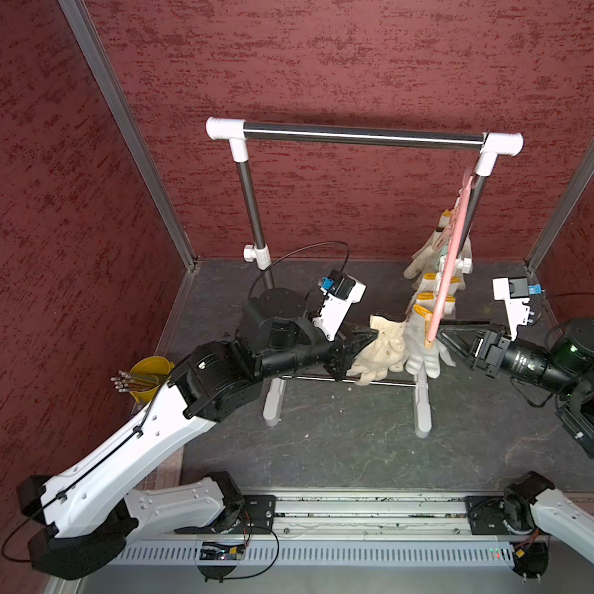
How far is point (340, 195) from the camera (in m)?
1.06
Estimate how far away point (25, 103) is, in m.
0.63
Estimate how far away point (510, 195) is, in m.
1.06
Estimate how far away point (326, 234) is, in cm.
117.1
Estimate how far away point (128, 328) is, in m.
0.93
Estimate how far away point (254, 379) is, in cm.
42.9
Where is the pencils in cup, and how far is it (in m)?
(124, 382), 0.754 m
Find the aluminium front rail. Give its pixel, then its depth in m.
(352, 516), 0.766 m
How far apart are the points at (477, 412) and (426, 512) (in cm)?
27.1
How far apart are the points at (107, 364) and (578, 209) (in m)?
1.32
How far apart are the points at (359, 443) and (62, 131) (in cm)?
91.1
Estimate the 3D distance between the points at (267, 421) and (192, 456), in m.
0.18
